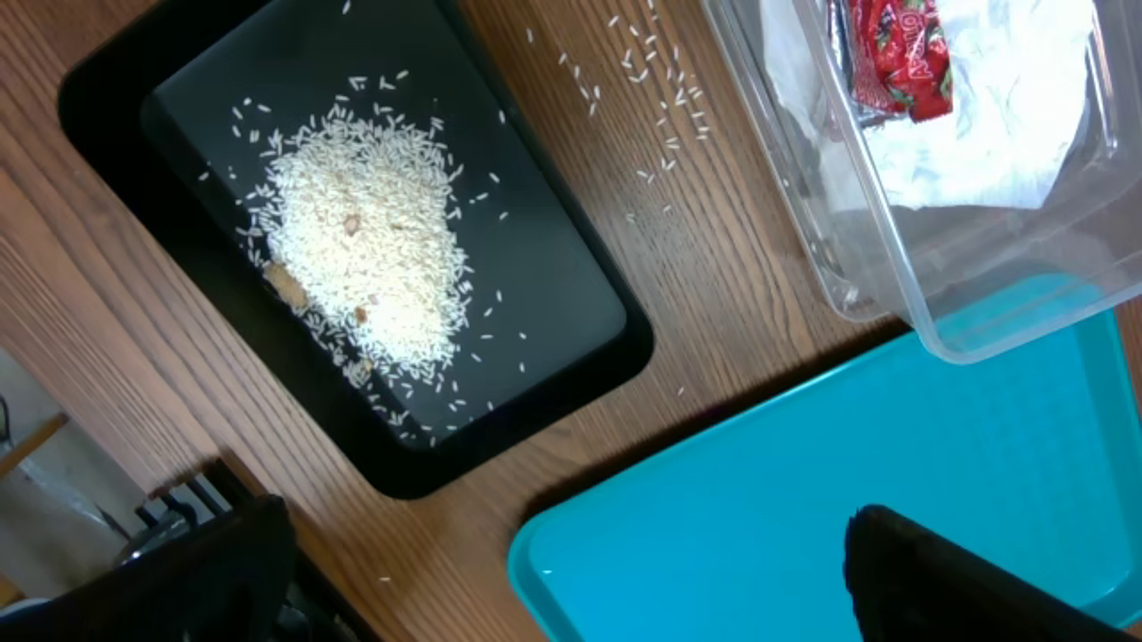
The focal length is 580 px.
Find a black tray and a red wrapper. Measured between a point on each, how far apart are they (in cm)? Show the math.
Black tray: at (207, 52), depth ≈ 29.3 cm
Red wrapper: at (898, 45), depth ≈ 27.1 cm
Difference across the image ≈ 34.0 cm
Depth difference = 29.3 − 27.1 = 2.2 cm
Straight-line distance = √(difference across the image² + depth difference²) = √(34.0² + 2.2²) = 34.1 cm
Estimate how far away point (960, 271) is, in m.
0.340
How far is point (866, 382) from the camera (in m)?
0.369
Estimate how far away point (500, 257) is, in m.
0.334
